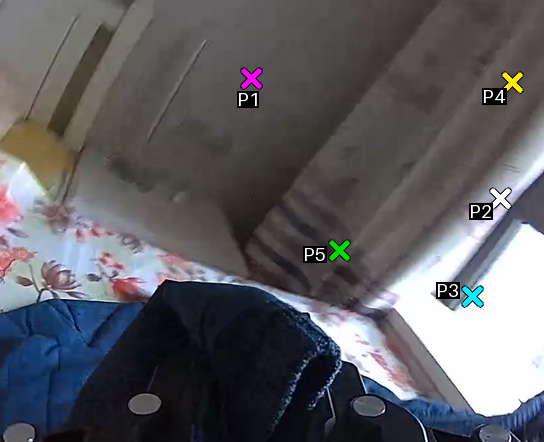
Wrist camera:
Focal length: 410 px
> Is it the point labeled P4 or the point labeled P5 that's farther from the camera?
the point labeled P5
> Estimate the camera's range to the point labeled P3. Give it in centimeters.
approximately 122.3 centimetres
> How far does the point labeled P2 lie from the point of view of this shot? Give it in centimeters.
approximately 75.8 centimetres
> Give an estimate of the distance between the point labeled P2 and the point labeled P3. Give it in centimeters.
approximately 58.0 centimetres
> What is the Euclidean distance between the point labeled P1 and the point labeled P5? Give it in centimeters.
approximately 59.8 centimetres
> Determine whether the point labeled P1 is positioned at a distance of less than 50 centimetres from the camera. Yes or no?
no
